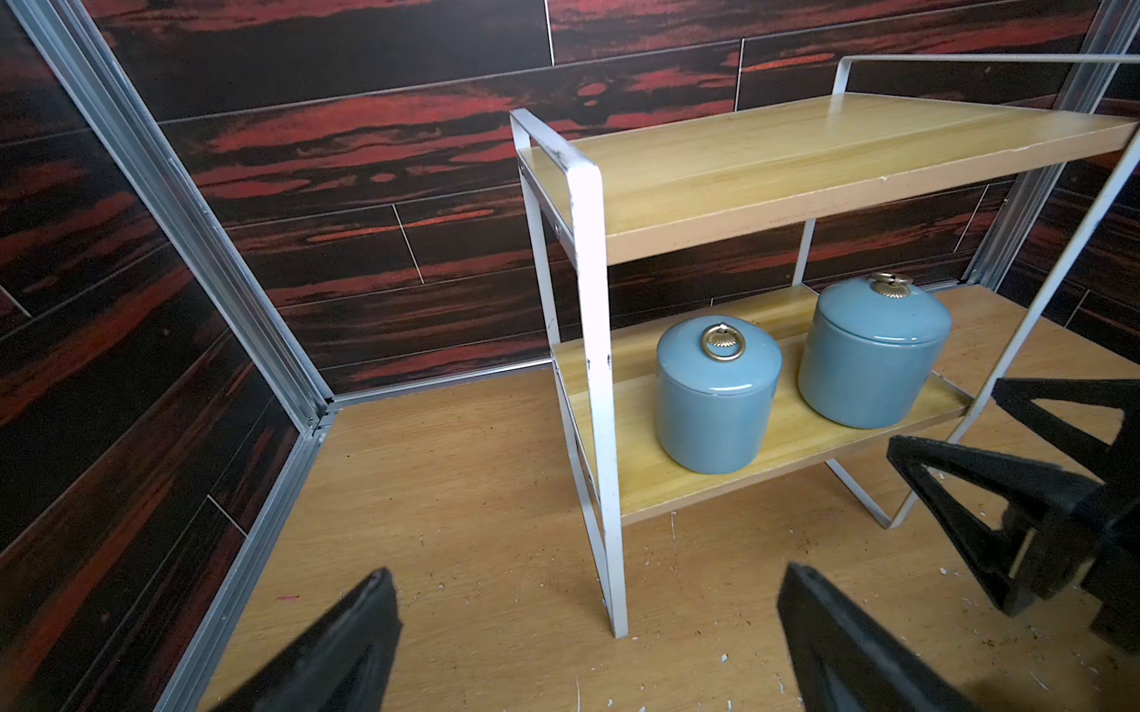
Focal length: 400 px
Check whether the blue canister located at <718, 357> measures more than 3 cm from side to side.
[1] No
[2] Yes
2
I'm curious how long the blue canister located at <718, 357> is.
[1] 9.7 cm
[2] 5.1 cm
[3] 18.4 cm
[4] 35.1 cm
1
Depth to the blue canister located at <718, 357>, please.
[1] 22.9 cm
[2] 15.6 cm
1
